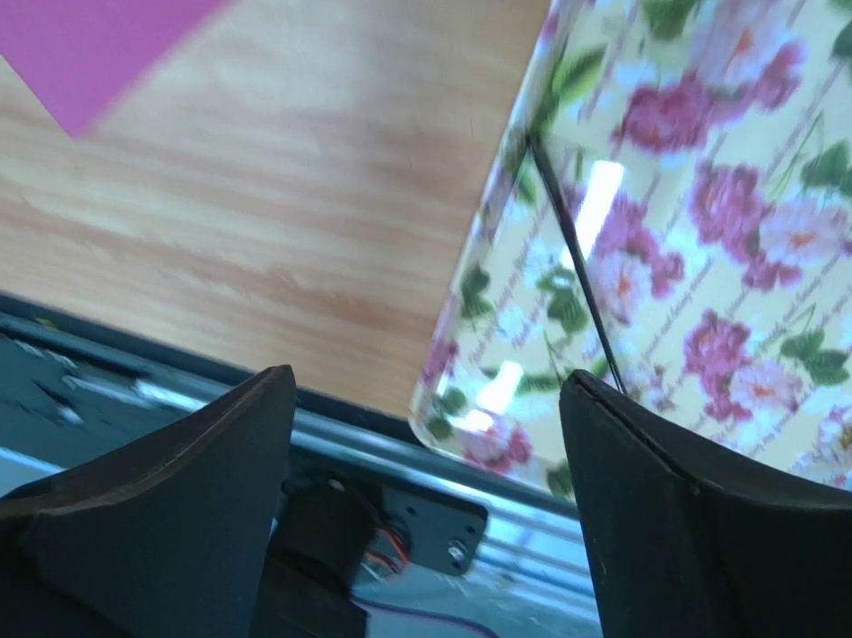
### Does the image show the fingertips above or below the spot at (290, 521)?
In the image, the fingertips are above the spot at (290, 521).

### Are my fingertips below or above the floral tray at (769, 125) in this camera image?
The fingertips appear below the floral tray at (769, 125) in the camera image.

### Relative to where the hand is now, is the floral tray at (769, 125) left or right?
It's right for the floral tray at (769, 125).

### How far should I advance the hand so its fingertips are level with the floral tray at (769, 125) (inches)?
Close to 4.5 inches.

